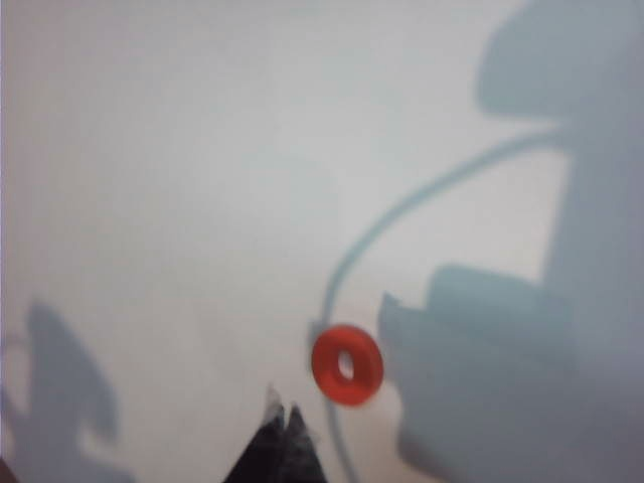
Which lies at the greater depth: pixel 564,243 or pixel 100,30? pixel 100,30
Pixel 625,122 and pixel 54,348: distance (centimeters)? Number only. 27.8
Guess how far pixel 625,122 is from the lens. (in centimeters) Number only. 10.6
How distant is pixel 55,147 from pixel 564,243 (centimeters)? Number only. 24.2
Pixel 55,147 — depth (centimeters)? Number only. 24.0
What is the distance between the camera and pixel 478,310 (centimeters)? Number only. 12.7
